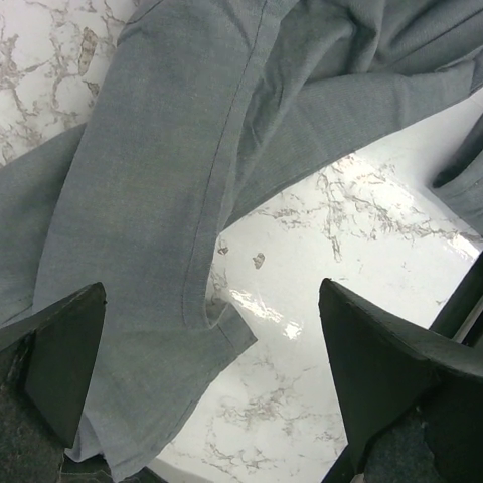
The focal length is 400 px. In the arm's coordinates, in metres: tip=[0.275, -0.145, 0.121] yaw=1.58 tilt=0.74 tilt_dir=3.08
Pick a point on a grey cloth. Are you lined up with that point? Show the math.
Grey cloth: at (230, 98)
Spot straight below the gripper: (203, 256)
Gap right in the image ≈ 0.016 m
Gap up in the image ≈ 0.088 m
Image right, in the arm's axes = (cos(yaw), sin(yaw)) = (cos(1.58), sin(1.58)) = (-0.009, 1.000)
Image up, in the arm's axes = (-sin(yaw), cos(yaw)) = (-1.000, -0.009)
Move = gap right × image right + gap up × image up = 0.016 × (-0.009, 1.000) + 0.088 × (-1.000, -0.009) = (-0.088, 0.015) m
Target = tip + move = (0.275, -0.145) + (-0.088, 0.015) = (0.187, -0.130) m
Length of the move = √((-0.088)² + 0.015²) = 0.089 m
Lined up (within 0.02 m)? 0.089 ≥ 0.02, so no
